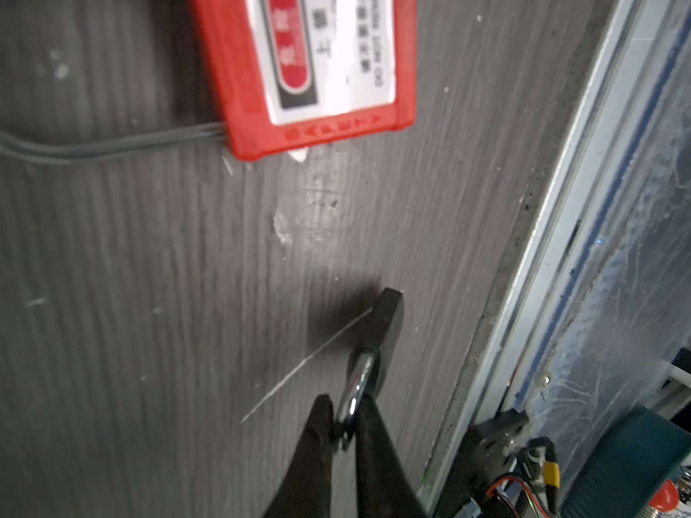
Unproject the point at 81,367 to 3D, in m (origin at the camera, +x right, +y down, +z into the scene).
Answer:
(-0.071, 0.027, 0.078)

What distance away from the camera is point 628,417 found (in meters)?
0.46

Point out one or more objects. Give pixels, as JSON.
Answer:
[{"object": "small black lock", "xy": [387, 314]}]

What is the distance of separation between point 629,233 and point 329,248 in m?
0.22

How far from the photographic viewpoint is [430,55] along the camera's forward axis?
8.8 centimetres

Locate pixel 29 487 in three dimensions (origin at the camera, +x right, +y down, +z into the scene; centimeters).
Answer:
(-9.0, 6.1, 8.5)

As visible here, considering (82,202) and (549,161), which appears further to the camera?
(549,161)

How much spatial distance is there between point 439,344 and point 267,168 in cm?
12.3

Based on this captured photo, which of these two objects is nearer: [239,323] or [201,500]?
[239,323]

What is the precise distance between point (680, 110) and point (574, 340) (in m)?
0.15

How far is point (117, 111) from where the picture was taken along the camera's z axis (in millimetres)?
61

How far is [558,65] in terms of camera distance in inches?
4.54

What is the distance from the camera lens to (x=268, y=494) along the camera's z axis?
0.452 feet

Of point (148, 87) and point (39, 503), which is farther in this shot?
point (39, 503)

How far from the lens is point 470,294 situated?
150mm

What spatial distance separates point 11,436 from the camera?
0.08 meters

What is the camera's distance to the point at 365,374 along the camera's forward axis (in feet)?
0.29

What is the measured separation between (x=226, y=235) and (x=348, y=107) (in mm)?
47
